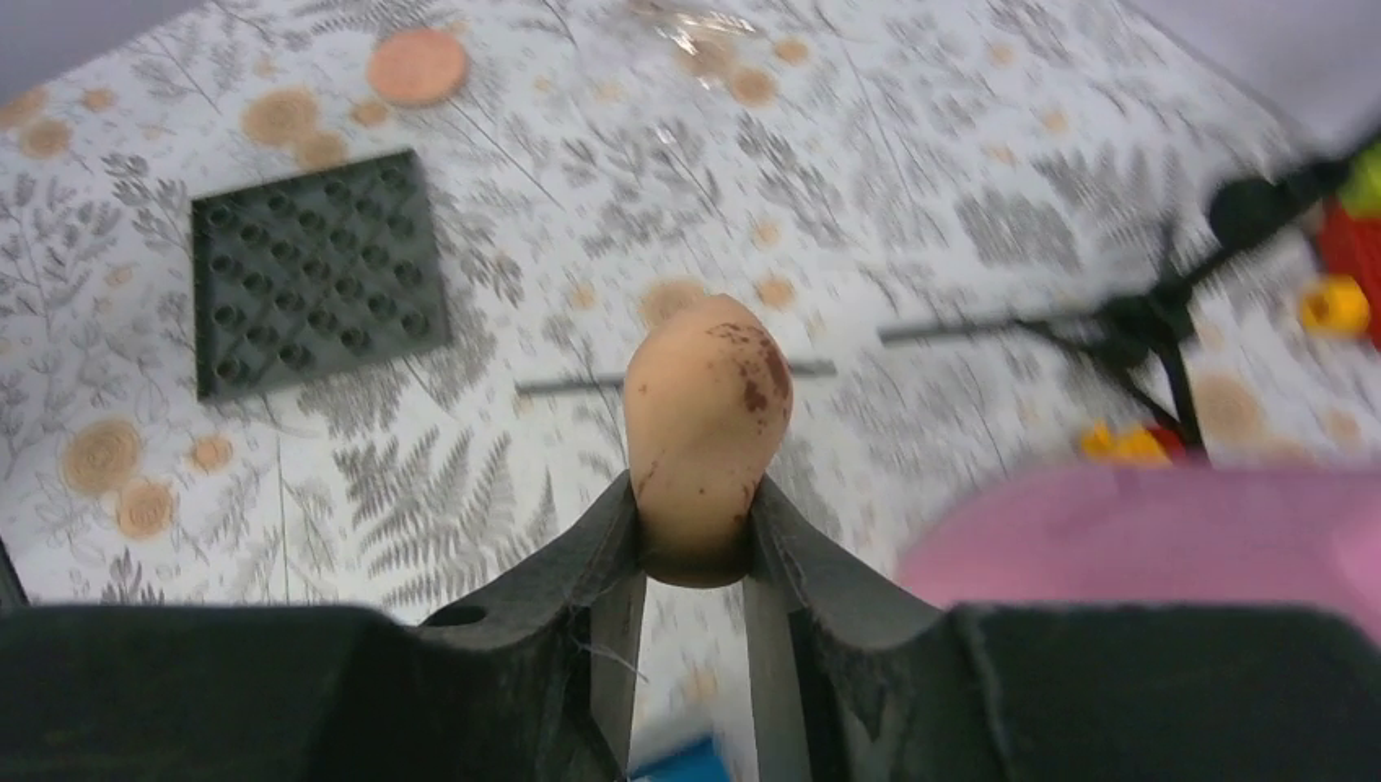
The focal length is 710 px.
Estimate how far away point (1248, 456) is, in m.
0.351
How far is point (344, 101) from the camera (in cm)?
43.4
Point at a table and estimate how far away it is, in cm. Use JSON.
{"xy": [491, 458], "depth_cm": 35.4}
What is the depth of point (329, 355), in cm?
36.6
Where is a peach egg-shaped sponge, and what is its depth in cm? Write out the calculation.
Location: (704, 416)
Endpoints: (627, 441), (782, 441)
Size in the image = 782 - 627 = 155 px
Real size ~ 2.6 cm
Depth = focal length * real size / size in the image = 710 * 2.6 / 155 = 11.9 cm
